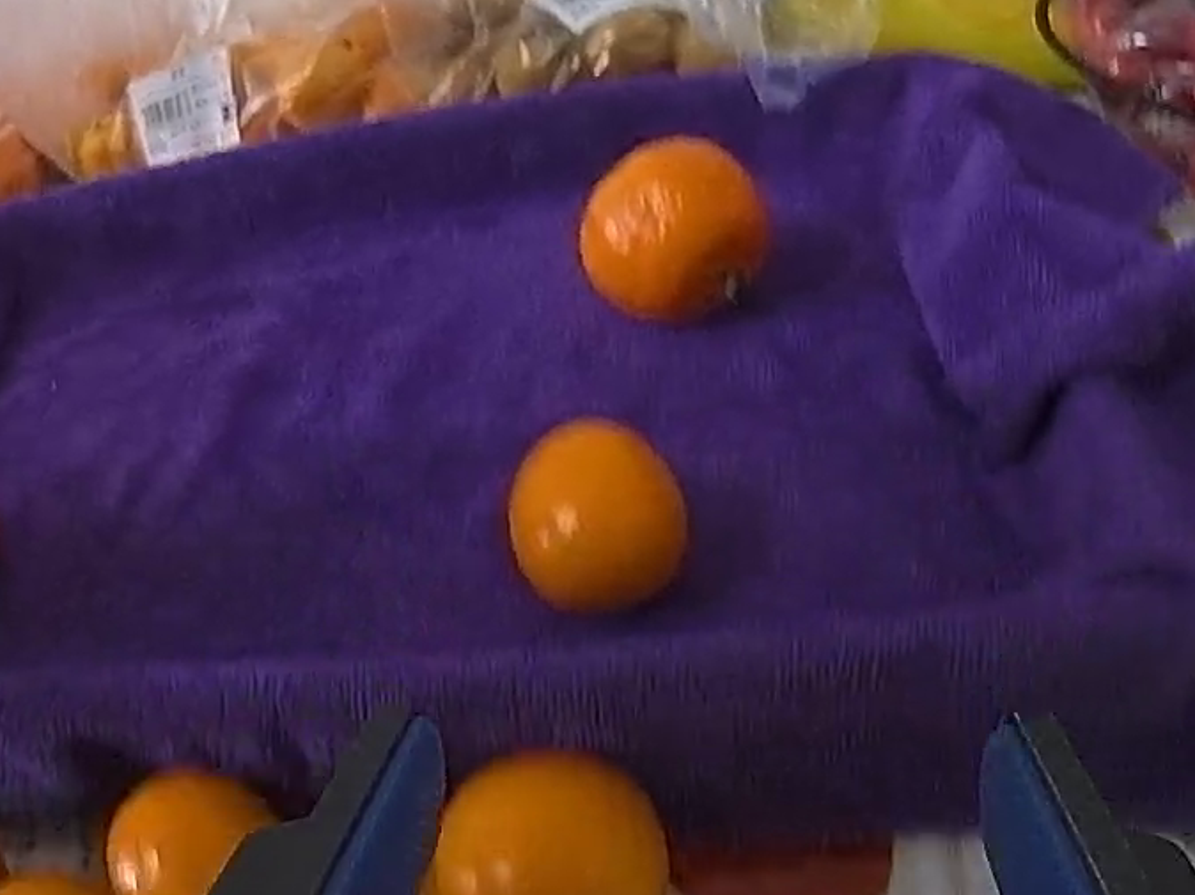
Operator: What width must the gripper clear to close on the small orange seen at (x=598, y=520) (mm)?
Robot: about 32 mm
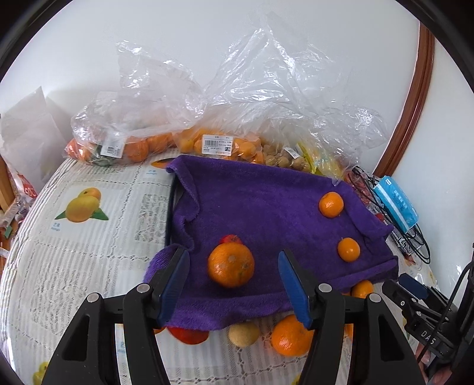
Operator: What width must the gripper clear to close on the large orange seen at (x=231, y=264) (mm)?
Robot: about 40 mm
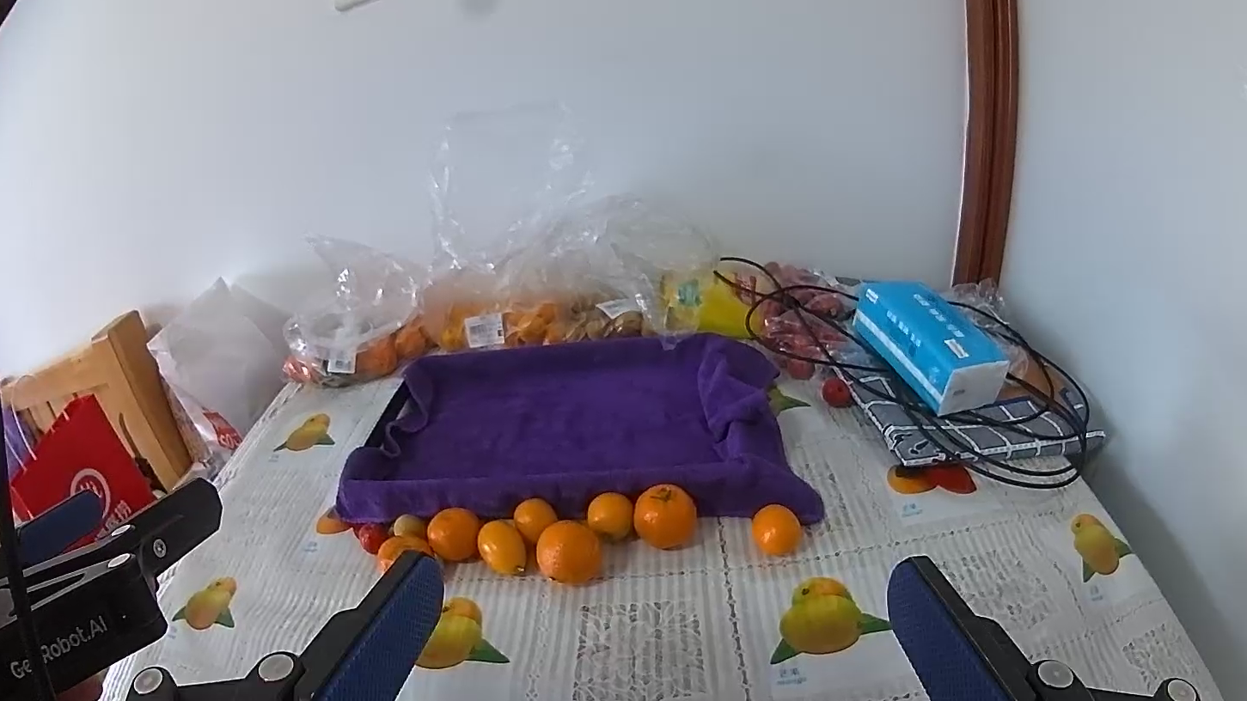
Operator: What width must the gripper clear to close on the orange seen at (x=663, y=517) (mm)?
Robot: about 42 mm
